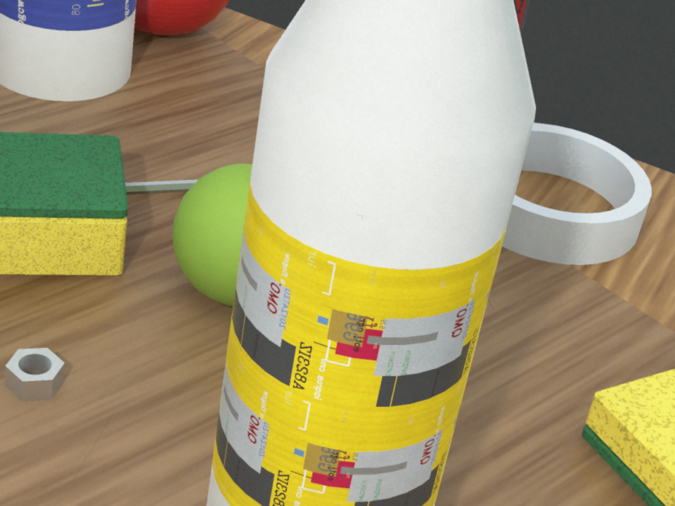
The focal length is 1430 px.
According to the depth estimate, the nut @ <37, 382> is fifty-four centimetres from the camera.
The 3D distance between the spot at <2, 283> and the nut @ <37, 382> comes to eight centimetres.
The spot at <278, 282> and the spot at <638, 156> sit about one hundred seventy-six centimetres from each other.
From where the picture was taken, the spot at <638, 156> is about two hundred nine centimetres away.
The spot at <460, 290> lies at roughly forty centimetres from the camera.
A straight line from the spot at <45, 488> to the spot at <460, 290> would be nineteen centimetres long.
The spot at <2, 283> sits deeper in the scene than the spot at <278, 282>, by twenty centimetres.
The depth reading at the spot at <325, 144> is thirty-seven centimetres.
